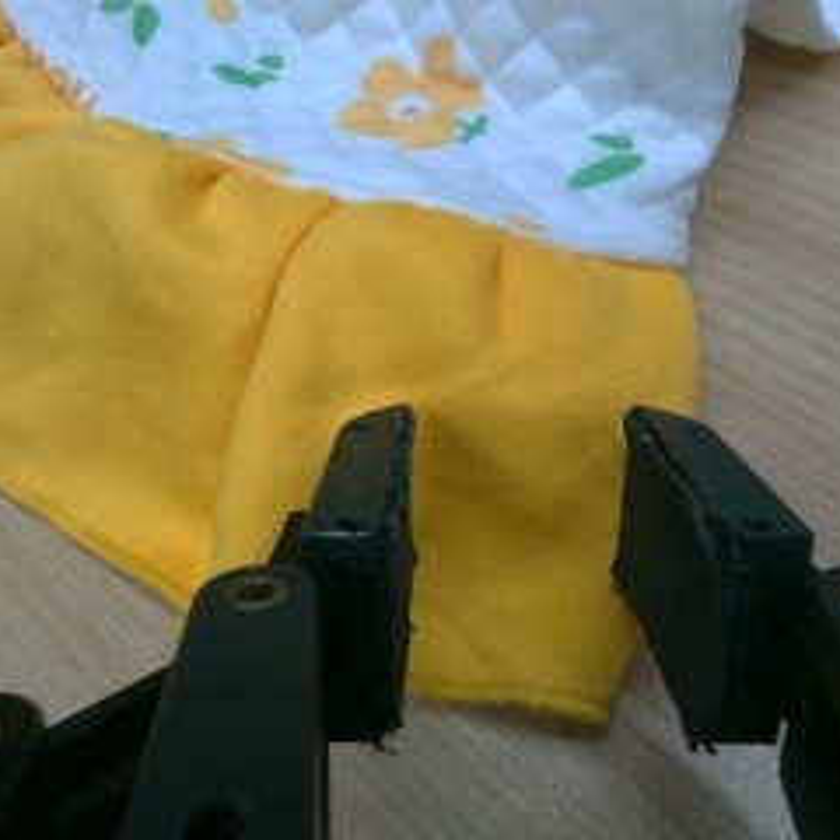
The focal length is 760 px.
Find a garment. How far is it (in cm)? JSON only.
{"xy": [113, 316], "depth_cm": 11.0}
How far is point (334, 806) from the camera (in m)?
0.104
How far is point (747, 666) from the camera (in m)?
0.070
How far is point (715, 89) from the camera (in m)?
0.135
